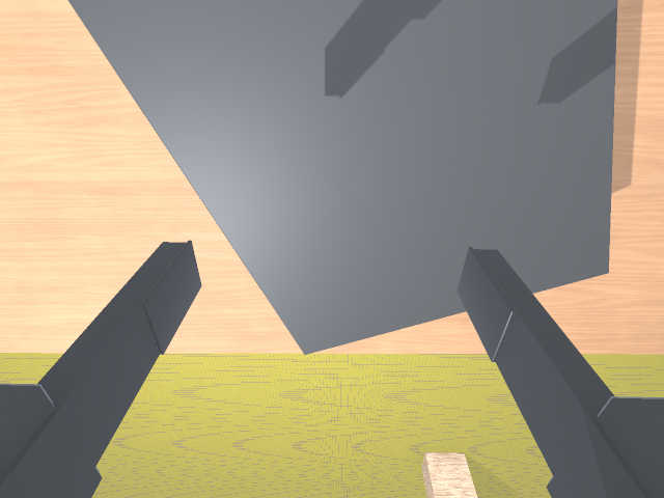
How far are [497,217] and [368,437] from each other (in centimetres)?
217.7

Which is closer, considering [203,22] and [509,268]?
[509,268]

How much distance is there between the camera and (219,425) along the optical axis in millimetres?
1988

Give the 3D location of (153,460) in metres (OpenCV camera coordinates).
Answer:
(-1.197, 1.412, 2.221)

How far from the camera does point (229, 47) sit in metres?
0.15

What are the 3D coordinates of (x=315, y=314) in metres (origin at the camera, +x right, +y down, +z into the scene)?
(-0.011, 0.047, 0.235)

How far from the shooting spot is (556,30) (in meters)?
0.14

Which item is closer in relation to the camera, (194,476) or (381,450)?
(381,450)

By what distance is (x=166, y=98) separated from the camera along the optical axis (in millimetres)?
161

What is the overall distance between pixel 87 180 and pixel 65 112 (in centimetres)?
4.9

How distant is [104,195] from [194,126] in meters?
0.15

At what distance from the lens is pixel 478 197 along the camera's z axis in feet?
0.61

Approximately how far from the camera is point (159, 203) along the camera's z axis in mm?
268

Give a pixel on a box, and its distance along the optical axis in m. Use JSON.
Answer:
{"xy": [381, 142], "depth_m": 0.170}

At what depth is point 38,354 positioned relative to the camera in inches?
65.83

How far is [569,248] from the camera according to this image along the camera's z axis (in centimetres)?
20.2

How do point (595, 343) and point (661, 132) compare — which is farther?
point (595, 343)
